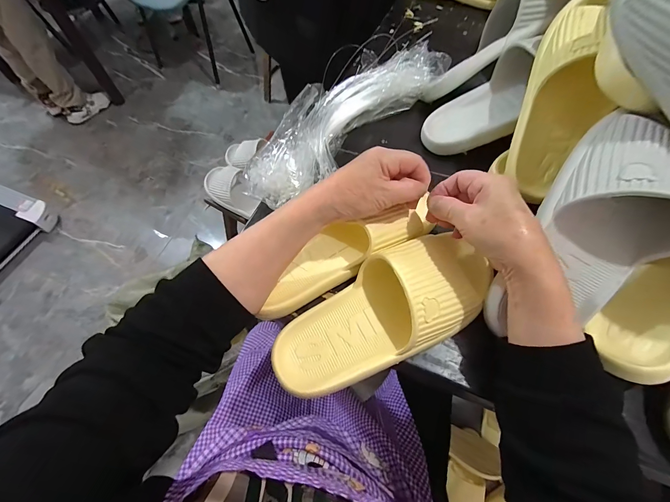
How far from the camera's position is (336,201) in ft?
0.942

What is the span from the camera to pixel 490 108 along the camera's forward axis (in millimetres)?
448

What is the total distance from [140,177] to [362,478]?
1.962 metres

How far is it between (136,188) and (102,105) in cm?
91.0

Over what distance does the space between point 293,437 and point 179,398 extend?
21.0 centimetres

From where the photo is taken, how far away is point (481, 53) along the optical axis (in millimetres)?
452

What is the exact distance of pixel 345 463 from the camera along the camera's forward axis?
0.401m

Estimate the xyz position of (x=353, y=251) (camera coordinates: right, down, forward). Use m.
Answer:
(0.022, 0.000, 0.375)

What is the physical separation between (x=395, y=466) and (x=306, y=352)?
0.318 meters

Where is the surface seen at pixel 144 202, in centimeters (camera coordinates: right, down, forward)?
(-104.9, -26.9, 169.3)

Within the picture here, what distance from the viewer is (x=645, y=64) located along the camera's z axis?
25.9 cm

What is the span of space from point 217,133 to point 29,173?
1.347m

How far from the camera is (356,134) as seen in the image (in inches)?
19.53

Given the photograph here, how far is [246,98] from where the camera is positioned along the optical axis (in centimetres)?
200.9

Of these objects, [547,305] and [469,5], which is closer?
[547,305]

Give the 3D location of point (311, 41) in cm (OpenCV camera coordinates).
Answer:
(-5.7, -50.3, 73.6)

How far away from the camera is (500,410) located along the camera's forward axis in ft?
0.909

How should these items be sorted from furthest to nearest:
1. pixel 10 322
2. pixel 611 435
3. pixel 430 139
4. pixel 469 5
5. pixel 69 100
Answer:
pixel 69 100 > pixel 10 322 > pixel 469 5 > pixel 430 139 > pixel 611 435

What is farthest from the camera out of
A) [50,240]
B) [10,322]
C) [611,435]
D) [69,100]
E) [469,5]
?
[69,100]

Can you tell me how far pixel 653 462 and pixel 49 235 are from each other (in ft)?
7.270

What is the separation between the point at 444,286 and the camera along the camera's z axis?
0.994ft

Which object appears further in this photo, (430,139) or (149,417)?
(430,139)

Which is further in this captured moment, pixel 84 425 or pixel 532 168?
pixel 532 168
